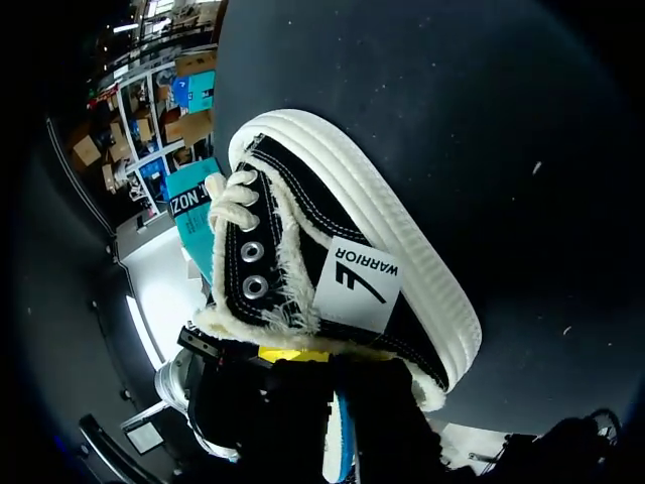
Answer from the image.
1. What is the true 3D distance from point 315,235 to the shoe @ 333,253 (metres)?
0.014
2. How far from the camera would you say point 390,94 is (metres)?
0.081
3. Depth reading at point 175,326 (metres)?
2.508
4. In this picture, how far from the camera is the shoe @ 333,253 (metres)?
0.096
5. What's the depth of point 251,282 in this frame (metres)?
0.087
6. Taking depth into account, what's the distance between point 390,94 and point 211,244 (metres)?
0.451
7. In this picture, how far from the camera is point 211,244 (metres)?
0.410
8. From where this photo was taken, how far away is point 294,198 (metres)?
0.107
